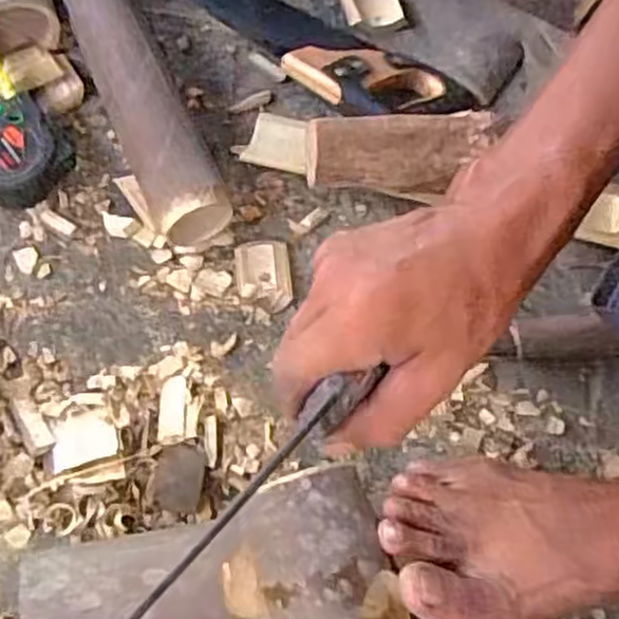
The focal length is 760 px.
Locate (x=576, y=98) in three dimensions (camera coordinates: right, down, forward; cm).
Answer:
(12.0, -9.7, 35.7)

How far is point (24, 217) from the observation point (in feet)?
1.97

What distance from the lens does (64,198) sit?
615 millimetres

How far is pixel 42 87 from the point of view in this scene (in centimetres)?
63.9

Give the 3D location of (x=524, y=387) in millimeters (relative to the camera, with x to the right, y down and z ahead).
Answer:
(155, 56, 584)

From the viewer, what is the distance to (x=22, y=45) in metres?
0.66

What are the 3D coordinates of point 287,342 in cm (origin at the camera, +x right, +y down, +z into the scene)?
(-1.1, 1.4, 33.1)

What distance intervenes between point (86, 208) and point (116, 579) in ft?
1.00

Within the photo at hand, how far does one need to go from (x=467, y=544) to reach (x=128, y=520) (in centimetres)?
21.9

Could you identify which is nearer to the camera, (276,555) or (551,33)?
(276,555)

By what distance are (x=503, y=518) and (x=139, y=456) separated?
0.782 feet

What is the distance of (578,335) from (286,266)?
0.22 metres

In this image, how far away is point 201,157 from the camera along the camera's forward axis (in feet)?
1.86

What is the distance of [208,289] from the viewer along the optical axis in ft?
1.94

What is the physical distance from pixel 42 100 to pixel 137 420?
306mm

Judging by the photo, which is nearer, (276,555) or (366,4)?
(276,555)

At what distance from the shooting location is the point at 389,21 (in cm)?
71.9

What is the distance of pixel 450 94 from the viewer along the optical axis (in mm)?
686

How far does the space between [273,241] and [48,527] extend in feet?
0.90

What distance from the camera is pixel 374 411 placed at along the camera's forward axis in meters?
0.33
